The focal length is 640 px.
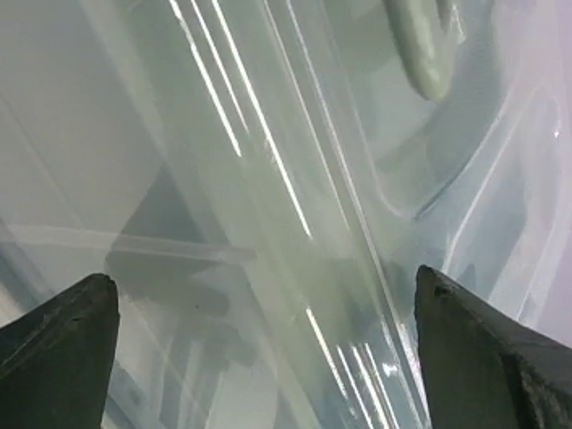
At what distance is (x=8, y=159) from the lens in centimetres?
15.4

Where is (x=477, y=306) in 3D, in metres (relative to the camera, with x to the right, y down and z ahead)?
(0.035, 0.017, 0.118)

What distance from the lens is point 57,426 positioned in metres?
0.107

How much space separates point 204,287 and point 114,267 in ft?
0.092

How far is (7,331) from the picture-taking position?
0.104 m

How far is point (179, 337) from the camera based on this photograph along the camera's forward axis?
0.532 feet

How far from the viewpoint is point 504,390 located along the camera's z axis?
0.303 ft

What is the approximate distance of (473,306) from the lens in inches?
4.62

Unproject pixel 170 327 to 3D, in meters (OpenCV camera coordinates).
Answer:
(-0.030, 0.029, 0.161)

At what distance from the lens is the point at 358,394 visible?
154 mm

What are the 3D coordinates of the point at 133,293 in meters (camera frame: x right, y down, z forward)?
(-0.040, 0.021, 0.161)

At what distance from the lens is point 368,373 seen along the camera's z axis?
0.505ft

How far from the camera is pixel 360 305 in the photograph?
0.493 feet
